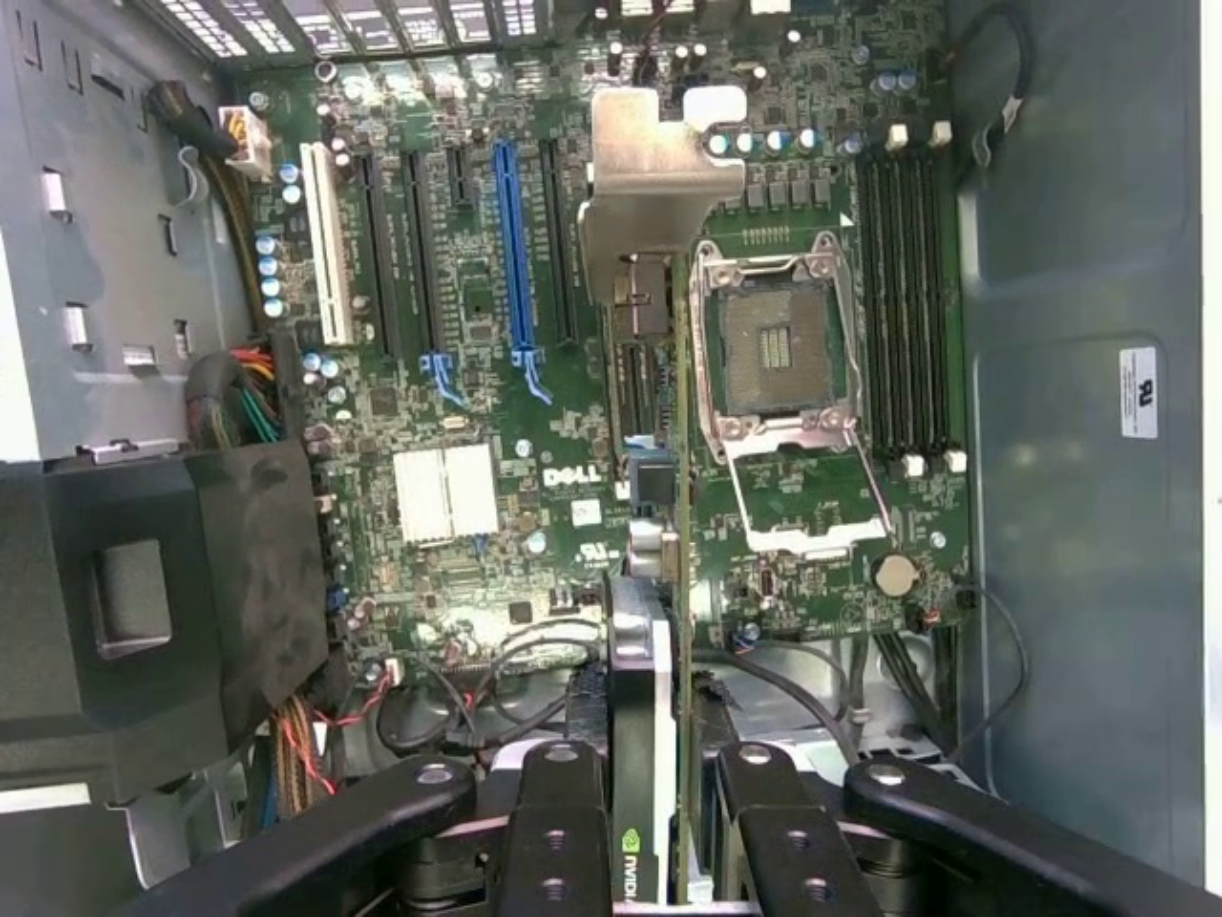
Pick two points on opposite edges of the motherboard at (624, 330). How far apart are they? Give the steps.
Actual size ≈ 31.2 cm
Edges: (278, 356), (959, 305)
Size in the image = √((959 − 278)² + (356 − 305)²) = 683 px
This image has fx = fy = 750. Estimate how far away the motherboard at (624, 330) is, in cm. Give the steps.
Distance from the camera = focal length × actual size ÷ size in the image = 750 × 31.2 ÷ 683 = 34.3 cm
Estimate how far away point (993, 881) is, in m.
0.084
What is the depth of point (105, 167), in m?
0.243
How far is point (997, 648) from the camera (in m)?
0.352
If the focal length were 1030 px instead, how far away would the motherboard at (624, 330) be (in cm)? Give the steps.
Distance from the camera = focal length × actual size ÷ size in the image = 1030 × 31.2 ÷ 683 = 47.1 cm
